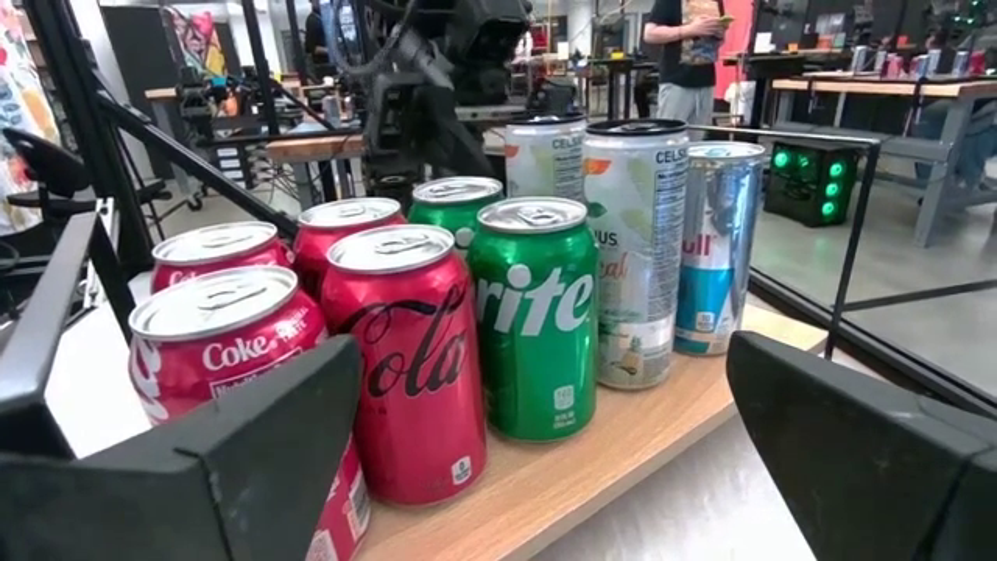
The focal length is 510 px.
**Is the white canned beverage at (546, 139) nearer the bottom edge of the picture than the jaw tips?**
no

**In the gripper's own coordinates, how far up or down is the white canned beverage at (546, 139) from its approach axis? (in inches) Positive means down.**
-1.2

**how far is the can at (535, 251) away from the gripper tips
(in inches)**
5.0

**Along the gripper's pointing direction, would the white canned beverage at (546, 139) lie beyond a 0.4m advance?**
no

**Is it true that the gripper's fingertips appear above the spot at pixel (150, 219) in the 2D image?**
no

